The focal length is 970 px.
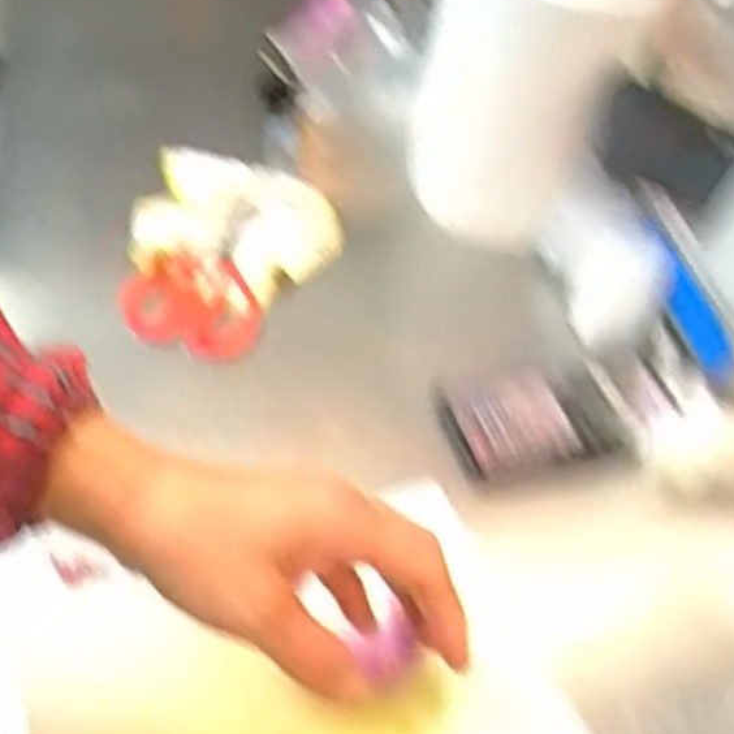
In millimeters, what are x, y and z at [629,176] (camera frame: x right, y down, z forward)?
(209, -152, 767)

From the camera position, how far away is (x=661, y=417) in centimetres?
68.9

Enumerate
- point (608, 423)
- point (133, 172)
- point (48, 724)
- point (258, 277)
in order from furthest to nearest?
1. point (133, 172)
2. point (258, 277)
3. point (608, 423)
4. point (48, 724)

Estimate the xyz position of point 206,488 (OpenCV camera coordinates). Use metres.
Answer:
(-0.059, 0.044, 0.363)

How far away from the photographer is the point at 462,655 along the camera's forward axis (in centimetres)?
40.1

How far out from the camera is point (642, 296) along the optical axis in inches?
29.67

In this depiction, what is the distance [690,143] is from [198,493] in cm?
55.9

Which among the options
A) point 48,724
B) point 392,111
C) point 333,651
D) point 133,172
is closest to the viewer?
point 333,651

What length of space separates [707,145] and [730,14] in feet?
0.343

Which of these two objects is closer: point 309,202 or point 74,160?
point 309,202

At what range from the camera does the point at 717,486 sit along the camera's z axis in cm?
65.8

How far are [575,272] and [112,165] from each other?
64.2 centimetres

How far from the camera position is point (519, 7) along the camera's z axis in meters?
0.730

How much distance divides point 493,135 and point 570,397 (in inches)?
9.70

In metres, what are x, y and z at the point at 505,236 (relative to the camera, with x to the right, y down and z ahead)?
(0.119, -0.113, 0.834)

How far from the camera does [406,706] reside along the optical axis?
0.537 m

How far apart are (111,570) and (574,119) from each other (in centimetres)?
47.0

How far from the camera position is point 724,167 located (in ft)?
2.524

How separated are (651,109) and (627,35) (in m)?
0.072

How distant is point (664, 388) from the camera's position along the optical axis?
0.710 m

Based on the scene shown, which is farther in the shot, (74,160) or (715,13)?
(74,160)

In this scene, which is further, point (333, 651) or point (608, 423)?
point (608, 423)

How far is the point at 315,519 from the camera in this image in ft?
1.212
